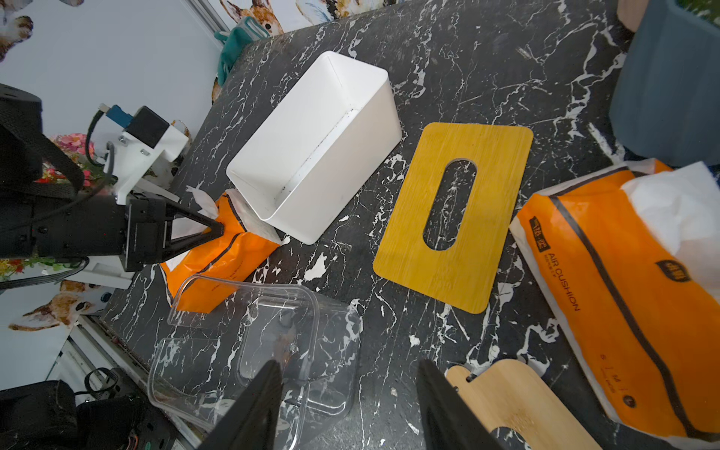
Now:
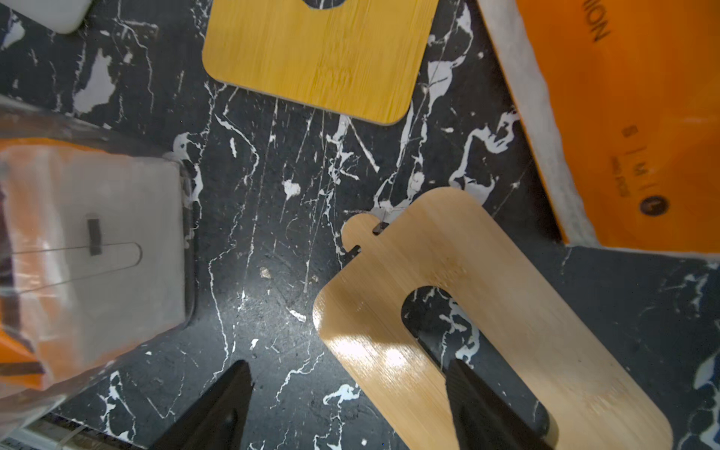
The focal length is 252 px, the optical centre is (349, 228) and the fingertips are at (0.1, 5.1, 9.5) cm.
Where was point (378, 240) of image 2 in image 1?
[470, 386]
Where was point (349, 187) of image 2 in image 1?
[450, 346]
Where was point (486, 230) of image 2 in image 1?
[546, 395]
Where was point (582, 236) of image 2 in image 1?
[612, 413]
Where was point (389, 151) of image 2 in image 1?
[475, 329]
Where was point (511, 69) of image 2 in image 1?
[547, 297]
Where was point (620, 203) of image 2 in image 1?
[613, 395]
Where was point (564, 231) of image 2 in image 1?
[603, 407]
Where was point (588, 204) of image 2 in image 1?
[604, 391]
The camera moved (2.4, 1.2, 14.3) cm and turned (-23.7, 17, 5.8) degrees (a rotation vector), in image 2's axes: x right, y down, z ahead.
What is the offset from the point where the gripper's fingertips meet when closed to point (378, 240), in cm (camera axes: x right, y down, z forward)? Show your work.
Same point in image 1: (470, 386)
Lens distortion: small, but non-square pixels can throw off triangulation
Estimated depth ≈ 14.0 cm
Right of the camera = (x − centre x) × depth ÷ focal length = (378 − 349) × 14.0 ÷ 252 = 1.6 cm
Down from the camera = (y − centre y) × depth ÷ focal length = (240 − 228) × 14.0 ÷ 252 = 0.7 cm
Offset = (right, down, depth) − fingertips = (1.6, 0.7, 14.0) − (0.1, 5.1, 9.5) = (1.5, -4.4, 4.5) cm
If I closed now, would that point be between the fingertips? no
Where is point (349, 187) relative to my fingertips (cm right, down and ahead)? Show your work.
Same point in image 1: (450, 346)
Lens distortion: small, but non-square pixels can throw off triangulation
Estimated depth ≈ 14.6 cm
Right of the camera ≈ 0.0 cm
Down from the camera ≈ -2.2 cm
Offset = (right, down, depth) − fingertips = (0.0, -2.2, 14.6) − (0.1, 5.1, 9.5) = (-0.1, -7.3, 5.1) cm
If I closed now, would that point be between the fingertips? no
